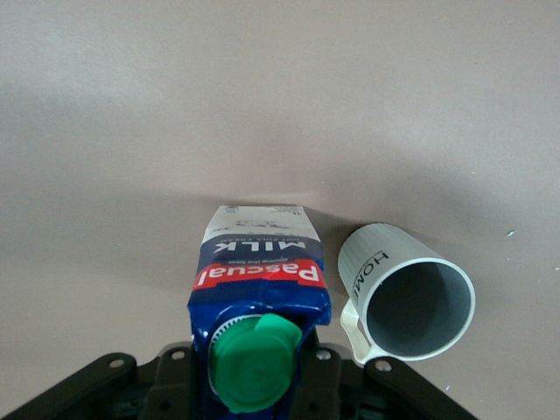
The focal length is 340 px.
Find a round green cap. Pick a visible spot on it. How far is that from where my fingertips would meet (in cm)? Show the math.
Where the fingertips would meet: at (261, 342), depth ≈ 16.4 cm
Round green cap: at (254, 353), depth ≈ 11.3 cm
Ahead = object depth − fingertip depth = 11.3 − 16.4 = -5.1 cm
Right of the fingertips ≈ 0.1 cm
Down from the fingertips ≈ -1.5 cm
Straight-line distance = √(ahead² + right² + down²) = √((-5.1)² + 0.1² + (-1.5)²) = 5.3 cm
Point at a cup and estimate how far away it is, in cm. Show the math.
Position in the image: (381, 258)
Opposite edges: (404, 232), (410, 360)
Apparent size = √((410 − 404)² + (360 − 232)²) = 128 px
True size ≈ 9.8 cm
Depth = focal length × true size / apparent size = 340 × 9.8 / 128 = 26.0 cm
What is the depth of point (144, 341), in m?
0.332
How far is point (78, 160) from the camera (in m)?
0.287
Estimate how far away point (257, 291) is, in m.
0.124
